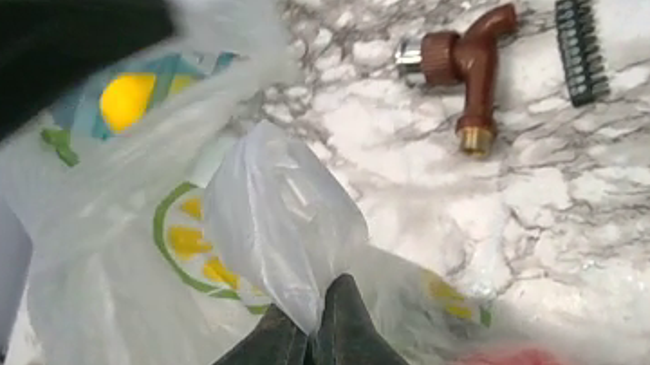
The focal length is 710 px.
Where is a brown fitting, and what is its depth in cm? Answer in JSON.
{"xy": [454, 58], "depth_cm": 47.9}
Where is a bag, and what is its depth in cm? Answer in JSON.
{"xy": [134, 302], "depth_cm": 20.2}
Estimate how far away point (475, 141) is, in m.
0.46
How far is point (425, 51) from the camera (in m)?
0.48
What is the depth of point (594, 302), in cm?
40.8
